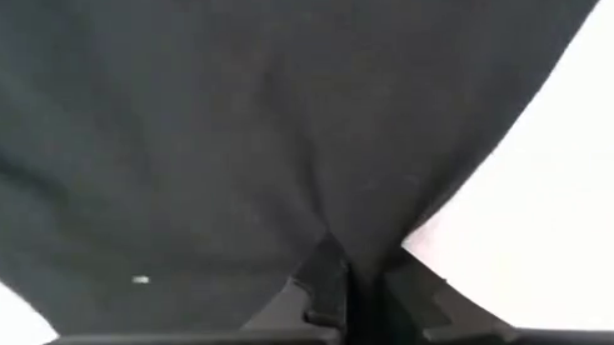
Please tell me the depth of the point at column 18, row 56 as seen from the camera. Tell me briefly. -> The point at column 18, row 56 sits about 191 millimetres away.
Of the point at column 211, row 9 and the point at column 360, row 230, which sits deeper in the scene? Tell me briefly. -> I think the point at column 211, row 9.
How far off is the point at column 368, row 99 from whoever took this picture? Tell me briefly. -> I'd say 143 millimetres.
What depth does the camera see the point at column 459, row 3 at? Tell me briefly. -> Looks like 135 millimetres.
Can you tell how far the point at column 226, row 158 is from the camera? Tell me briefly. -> About 167 millimetres from the camera.
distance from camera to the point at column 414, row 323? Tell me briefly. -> It's roughly 61 millimetres from the lens.
